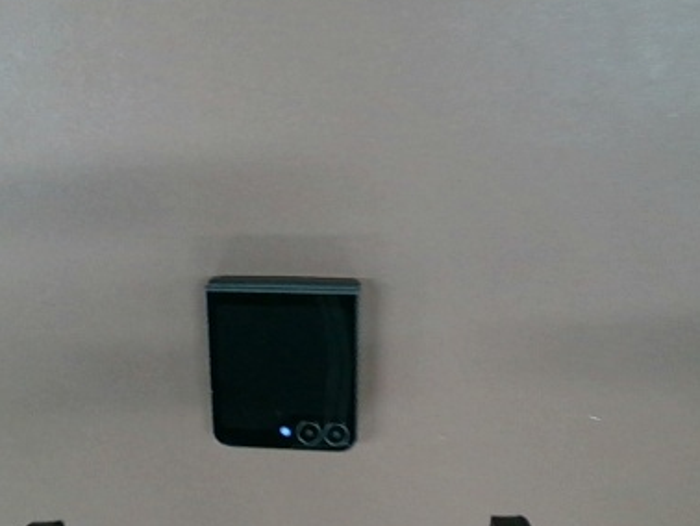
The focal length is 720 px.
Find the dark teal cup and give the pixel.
I can't tell, because I don't see any dark teal cup.
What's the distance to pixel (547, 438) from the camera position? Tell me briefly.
Along the camera's viewing axis, pixel (547, 438) is 14 inches out.
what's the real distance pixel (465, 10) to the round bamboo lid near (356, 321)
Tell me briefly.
I don't see the round bamboo lid anywhere in the frame.
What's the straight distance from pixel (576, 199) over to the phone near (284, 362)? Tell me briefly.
The Euclidean distance from pixel (576, 199) to the phone near (284, 362) measures 6 inches.
